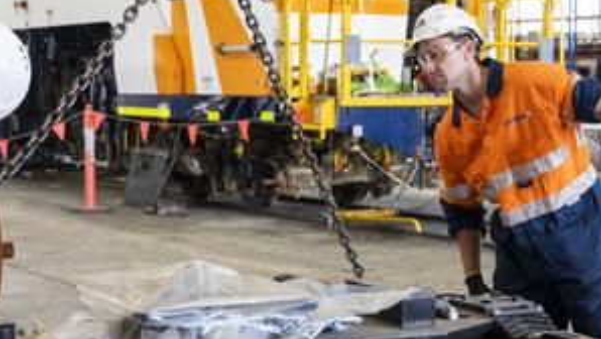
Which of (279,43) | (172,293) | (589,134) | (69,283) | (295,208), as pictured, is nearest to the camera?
(172,293)

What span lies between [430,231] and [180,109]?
2.74m

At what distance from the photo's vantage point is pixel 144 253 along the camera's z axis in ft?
33.7

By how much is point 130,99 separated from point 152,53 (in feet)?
2.81

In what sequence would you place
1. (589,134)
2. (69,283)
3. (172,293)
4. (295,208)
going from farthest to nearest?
(589,134)
(295,208)
(69,283)
(172,293)

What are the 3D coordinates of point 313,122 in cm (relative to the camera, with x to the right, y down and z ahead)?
(11, -39, 1092)

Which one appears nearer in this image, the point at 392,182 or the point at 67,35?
the point at 392,182

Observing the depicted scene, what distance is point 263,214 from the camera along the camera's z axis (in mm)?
13072

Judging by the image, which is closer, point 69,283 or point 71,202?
point 69,283

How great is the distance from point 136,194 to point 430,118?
11.1ft

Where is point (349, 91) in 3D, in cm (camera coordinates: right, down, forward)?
(40, -63, 1093)

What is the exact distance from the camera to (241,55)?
39.0 ft

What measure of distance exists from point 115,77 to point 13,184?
3.08 meters

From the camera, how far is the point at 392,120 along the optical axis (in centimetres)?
1118

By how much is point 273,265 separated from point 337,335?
6.09 meters

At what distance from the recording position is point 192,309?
11.6 feet

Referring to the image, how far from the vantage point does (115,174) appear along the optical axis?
16261 mm

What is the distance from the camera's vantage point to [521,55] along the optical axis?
69.0ft

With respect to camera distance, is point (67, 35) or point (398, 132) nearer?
point (398, 132)

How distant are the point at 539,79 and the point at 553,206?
1.29 feet

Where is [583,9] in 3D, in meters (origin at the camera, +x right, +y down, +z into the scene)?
(6.83, -3.86, 32.19)

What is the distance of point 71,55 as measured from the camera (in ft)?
50.4

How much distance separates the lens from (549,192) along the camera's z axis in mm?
4119
